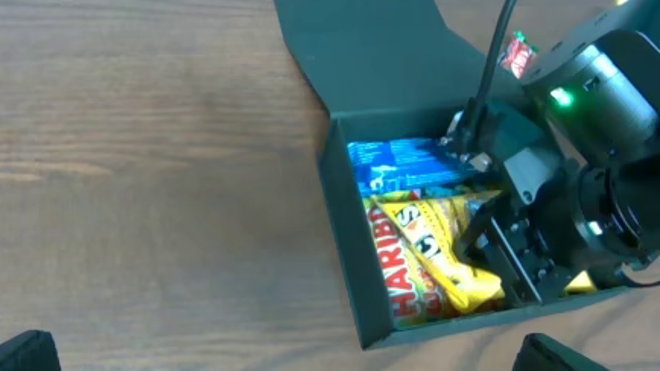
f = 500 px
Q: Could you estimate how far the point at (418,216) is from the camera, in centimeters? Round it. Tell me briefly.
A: The point at (418,216) has a depth from the camera of 43 cm.
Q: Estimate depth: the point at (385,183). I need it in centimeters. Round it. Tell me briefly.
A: The camera is separated from the point at (385,183) by 45 cm.
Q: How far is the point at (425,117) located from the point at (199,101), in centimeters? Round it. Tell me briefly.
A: The point at (199,101) lies at a distance from the point at (425,117) of about 22 cm.
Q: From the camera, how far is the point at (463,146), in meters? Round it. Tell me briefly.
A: Measured from the camera, the point at (463,146) is 0.35 m away.
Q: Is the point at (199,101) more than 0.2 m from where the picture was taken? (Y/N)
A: Y
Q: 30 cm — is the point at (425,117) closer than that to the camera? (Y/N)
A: N
